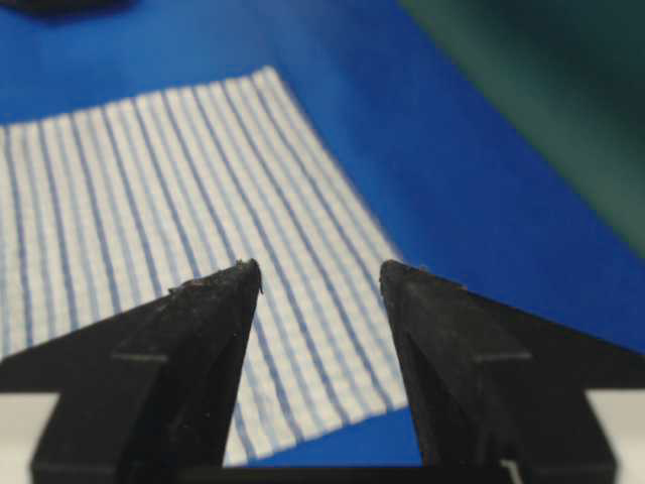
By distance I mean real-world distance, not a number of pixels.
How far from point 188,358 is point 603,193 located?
464 mm

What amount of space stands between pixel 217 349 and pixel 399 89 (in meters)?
0.519

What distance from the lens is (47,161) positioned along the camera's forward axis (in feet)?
1.666

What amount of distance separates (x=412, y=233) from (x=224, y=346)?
357 mm

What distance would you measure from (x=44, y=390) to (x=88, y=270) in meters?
0.372

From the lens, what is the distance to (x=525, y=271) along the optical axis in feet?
1.453

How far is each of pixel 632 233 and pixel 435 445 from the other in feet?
1.344

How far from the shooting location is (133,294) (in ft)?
1.372

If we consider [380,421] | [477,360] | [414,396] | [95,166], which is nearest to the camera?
[477,360]

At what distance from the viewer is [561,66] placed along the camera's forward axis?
0.511 metres

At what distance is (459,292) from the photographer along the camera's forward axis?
0.399 feet

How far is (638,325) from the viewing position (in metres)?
0.415

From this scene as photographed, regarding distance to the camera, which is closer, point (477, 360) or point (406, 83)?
point (477, 360)

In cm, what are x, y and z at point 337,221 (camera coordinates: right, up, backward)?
(1.3, 2.1, -47.1)

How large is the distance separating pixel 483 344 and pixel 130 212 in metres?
0.411

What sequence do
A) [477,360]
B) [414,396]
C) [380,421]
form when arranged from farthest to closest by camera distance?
[380,421]
[414,396]
[477,360]

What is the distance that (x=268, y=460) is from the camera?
34.6 centimetres

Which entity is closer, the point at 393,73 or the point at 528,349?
the point at 528,349

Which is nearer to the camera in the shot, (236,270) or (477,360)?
(477,360)

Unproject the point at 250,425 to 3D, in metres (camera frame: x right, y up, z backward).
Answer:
(-0.037, -0.095, -0.359)

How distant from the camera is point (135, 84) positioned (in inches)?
23.13

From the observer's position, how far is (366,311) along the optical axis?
416 mm

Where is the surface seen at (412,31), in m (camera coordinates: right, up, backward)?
(0.097, 0.225, -0.671)
